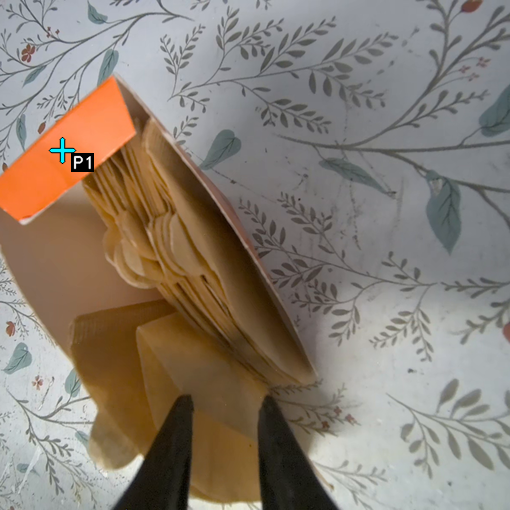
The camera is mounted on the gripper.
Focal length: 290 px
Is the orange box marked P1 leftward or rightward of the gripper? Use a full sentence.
To bring the tool in line with the orange box marked P1, nudge it left.
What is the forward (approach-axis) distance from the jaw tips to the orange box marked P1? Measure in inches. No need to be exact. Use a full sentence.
Ignoring sideways offset, the orange box marked P1 is ahead of the fingertips along the tool axis by 1 in.
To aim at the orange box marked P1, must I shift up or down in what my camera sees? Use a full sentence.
Judging by the wrist camera, the tool tip reaches alignment with the orange box marked P1 by moving up.
